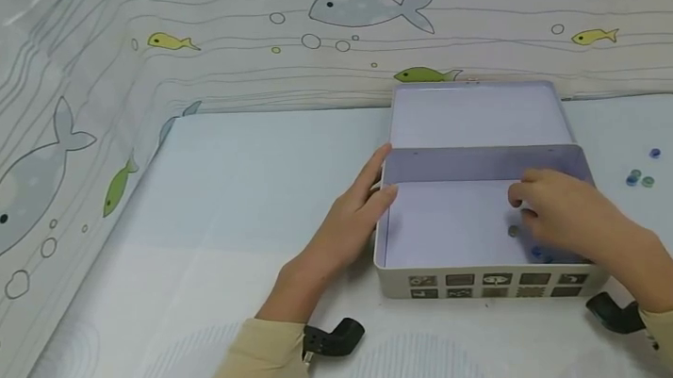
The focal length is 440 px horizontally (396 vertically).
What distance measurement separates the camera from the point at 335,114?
734mm

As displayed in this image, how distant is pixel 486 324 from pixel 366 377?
0.132 metres

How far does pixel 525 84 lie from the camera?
0.626 m

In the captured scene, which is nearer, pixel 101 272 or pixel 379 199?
pixel 379 199

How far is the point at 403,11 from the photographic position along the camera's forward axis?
22.22 inches

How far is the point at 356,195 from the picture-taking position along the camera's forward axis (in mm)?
496

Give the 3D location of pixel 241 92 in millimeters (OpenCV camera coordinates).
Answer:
(-145, -168, 715)

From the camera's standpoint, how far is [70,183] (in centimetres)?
49.0

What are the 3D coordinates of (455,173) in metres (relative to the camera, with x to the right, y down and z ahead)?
(0.149, -0.020, 0.547)

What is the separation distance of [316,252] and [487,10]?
0.407 metres

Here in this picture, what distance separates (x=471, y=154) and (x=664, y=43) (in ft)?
1.171

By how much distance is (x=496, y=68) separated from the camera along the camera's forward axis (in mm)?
617

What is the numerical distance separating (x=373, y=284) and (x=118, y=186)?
33.3 centimetres

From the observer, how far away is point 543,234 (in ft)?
1.371

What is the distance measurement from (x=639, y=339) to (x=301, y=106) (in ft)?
1.893

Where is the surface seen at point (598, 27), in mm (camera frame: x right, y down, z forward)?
(358, -246, 534)

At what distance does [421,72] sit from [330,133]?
178 mm

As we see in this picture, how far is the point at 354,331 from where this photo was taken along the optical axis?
454mm

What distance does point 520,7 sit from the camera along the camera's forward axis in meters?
0.531
